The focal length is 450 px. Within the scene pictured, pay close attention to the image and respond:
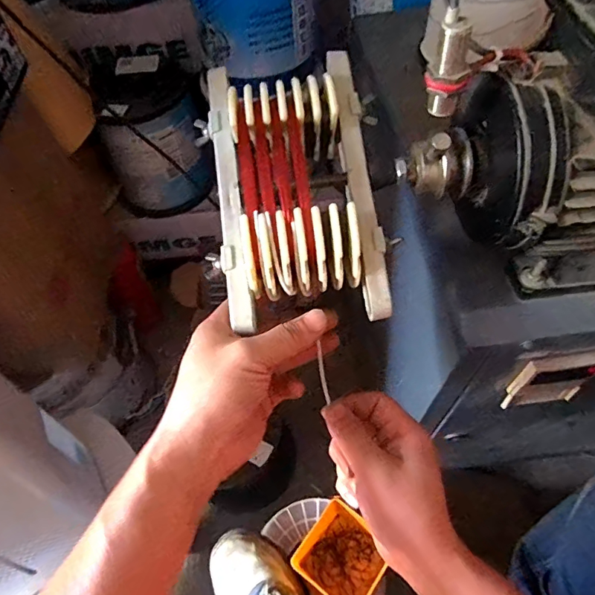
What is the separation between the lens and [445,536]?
0.294 m

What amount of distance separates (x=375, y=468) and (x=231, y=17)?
598 mm

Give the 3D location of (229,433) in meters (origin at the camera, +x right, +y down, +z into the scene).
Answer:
(-0.039, 0.078, 0.262)

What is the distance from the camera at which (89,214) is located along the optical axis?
752 mm

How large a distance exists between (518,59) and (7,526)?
0.690 metres

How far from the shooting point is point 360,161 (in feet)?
1.083

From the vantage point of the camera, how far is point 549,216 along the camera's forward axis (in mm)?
299

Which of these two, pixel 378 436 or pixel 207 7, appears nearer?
pixel 378 436

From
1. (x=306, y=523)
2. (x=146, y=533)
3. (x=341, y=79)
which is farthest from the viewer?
(x=306, y=523)

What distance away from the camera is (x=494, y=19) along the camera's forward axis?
0.454 metres

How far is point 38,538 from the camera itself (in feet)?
1.845

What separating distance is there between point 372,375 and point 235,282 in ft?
2.624

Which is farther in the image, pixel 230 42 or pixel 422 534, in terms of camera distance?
pixel 230 42

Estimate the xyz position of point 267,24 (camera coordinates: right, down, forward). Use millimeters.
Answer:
(-41, -375, 624)

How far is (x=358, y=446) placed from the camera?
321 mm

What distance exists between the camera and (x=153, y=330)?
99.4cm

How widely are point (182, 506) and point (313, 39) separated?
0.666 metres

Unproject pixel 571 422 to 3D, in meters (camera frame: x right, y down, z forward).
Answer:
(0.382, 0.173, 0.633)

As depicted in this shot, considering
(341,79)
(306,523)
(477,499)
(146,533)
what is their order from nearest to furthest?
(146,533)
(341,79)
(306,523)
(477,499)

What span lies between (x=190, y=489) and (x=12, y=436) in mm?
399

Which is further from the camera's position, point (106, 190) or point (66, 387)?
point (106, 190)

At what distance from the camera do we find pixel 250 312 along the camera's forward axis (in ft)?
0.997

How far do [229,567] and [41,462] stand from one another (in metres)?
0.285
